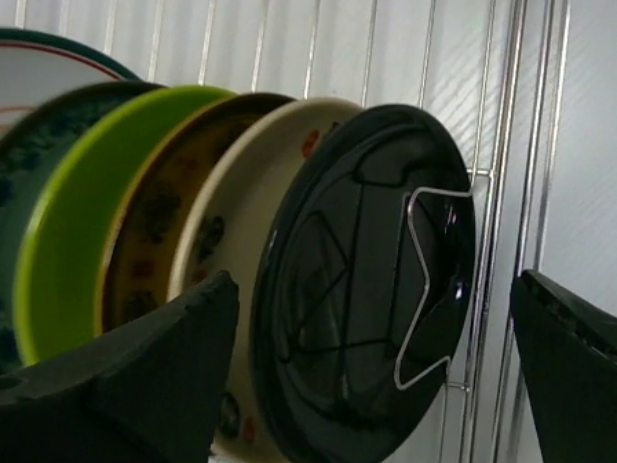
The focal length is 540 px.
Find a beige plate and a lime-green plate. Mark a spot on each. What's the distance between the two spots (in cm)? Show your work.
Beige plate: pixel (237, 204), depth ≈ 18.7 cm
Lime-green plate: pixel (62, 250), depth ≈ 17.4 cm
Difference in the image plane ≈ 5.6 cm
Depth difference = 18.7 - 17.4 = 1.3 cm
Distance = √(difference in the image plane² + depth difference²) = √(5.6² + 1.3²) = 5.7 cm
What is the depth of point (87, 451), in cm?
7.1
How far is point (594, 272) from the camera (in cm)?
27.9
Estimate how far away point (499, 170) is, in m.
0.285
